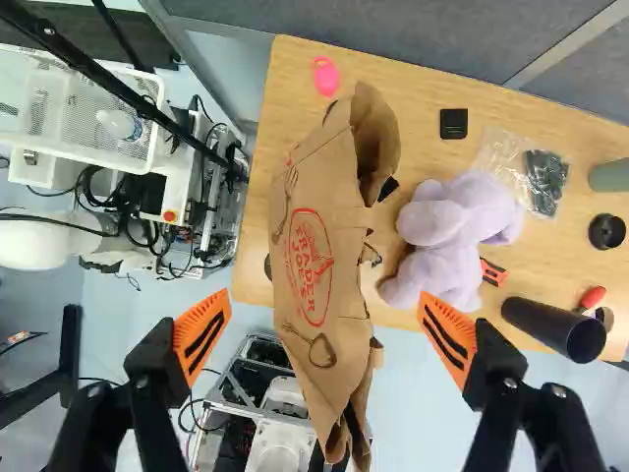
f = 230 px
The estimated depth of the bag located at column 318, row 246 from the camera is 33.5cm.
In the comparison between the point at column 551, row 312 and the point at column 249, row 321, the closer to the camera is the point at column 551, row 312.
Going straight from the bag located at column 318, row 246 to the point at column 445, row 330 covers 21.6cm.
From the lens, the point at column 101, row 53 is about 116.1cm away.
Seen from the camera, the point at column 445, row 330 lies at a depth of 14.0cm.
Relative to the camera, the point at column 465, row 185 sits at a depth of 39.8cm.
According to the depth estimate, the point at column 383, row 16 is 46.3cm from the camera.
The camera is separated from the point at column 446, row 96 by 53.0cm.
